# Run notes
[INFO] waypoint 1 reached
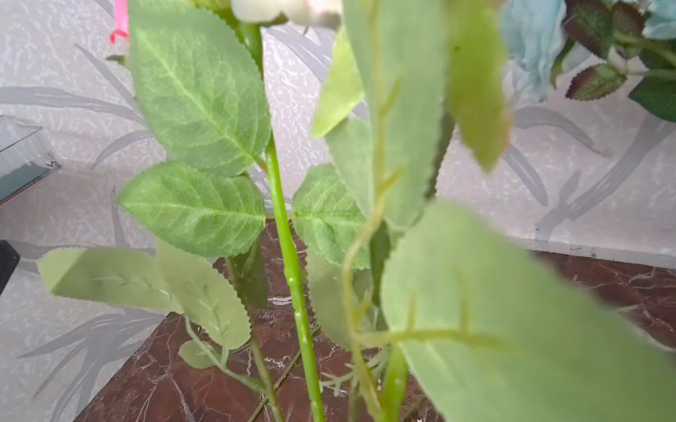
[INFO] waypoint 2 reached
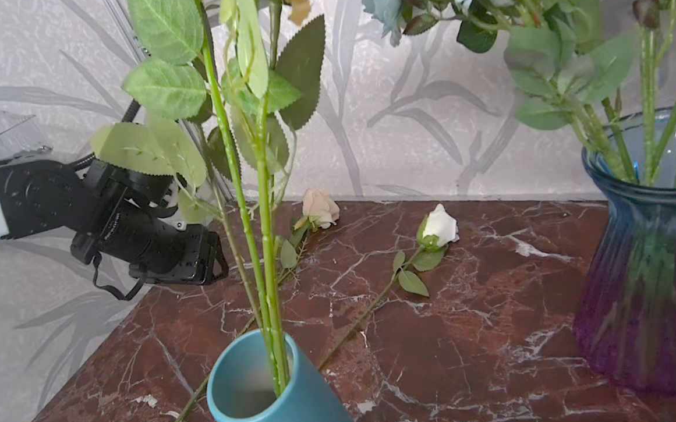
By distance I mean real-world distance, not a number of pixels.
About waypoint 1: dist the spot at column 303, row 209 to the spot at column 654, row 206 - 54 cm.
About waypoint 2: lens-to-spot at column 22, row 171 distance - 30 cm.
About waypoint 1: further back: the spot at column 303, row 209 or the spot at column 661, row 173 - The spot at column 661, row 173.
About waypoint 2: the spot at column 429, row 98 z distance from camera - 66 cm.
